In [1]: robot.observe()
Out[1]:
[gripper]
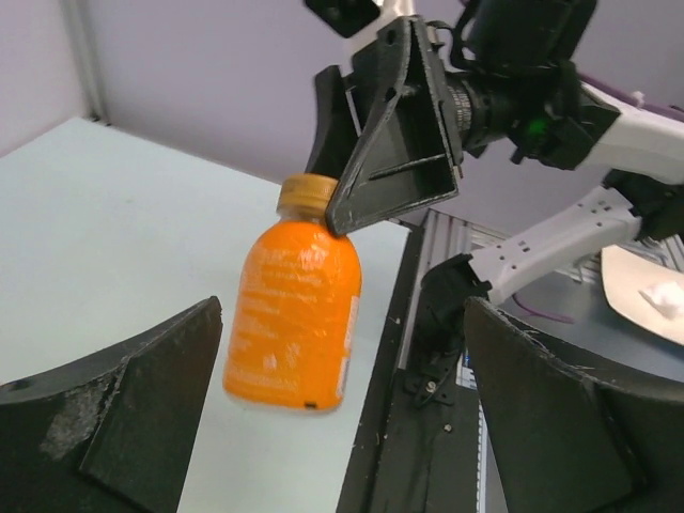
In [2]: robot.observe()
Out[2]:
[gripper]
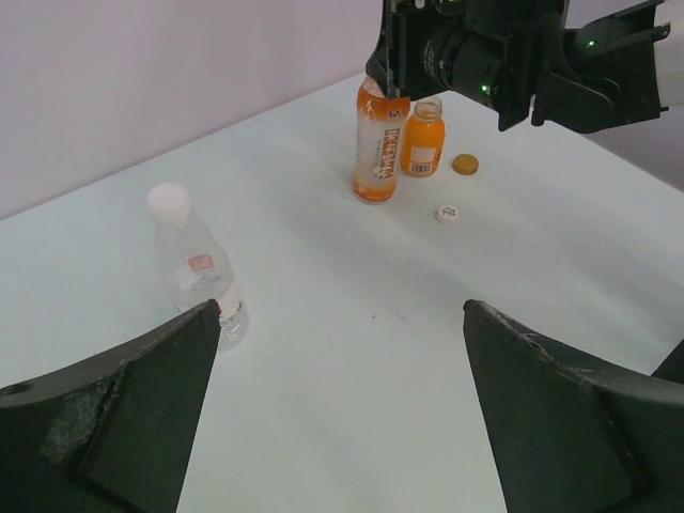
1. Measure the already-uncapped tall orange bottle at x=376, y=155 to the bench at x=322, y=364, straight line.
roughly 27.6 cm
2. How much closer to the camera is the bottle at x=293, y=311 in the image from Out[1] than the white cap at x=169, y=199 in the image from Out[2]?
13.5 cm
